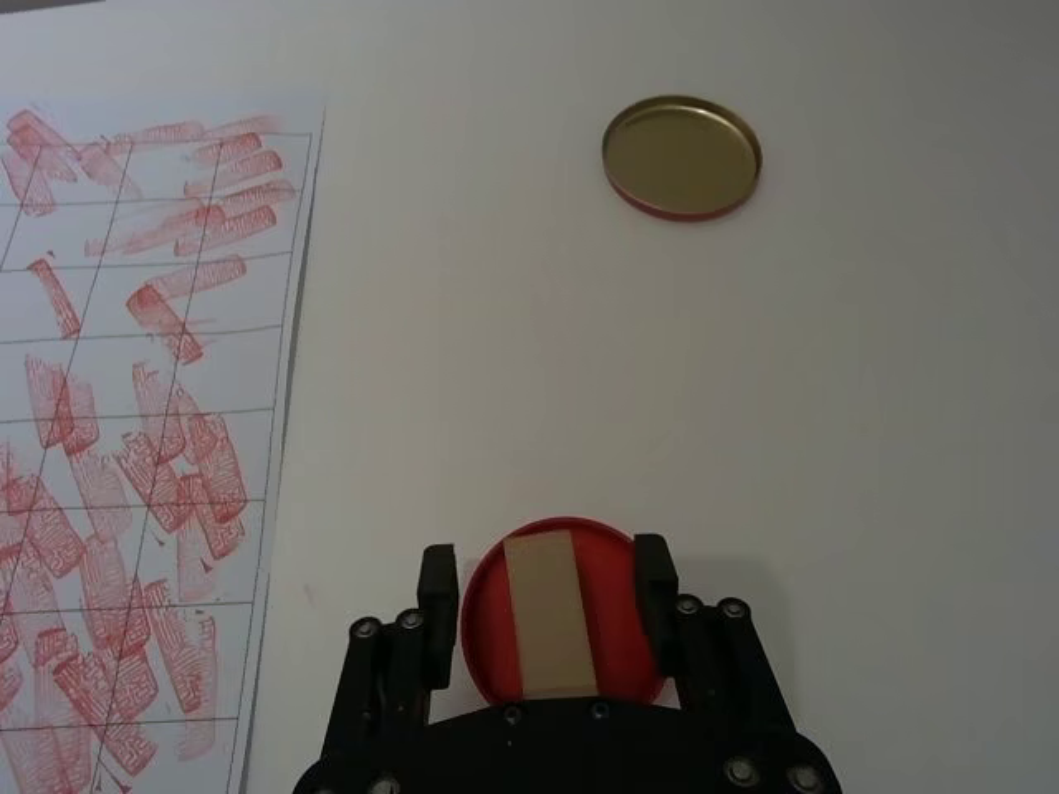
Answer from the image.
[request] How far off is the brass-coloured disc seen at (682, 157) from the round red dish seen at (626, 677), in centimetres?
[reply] Roughly 20.7 centimetres.
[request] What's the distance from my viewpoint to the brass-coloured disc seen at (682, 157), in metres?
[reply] Roughly 0.274 metres.
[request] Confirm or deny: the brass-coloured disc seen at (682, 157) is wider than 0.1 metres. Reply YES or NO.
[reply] NO.
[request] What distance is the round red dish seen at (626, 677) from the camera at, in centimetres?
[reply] Roughly 16.9 centimetres.
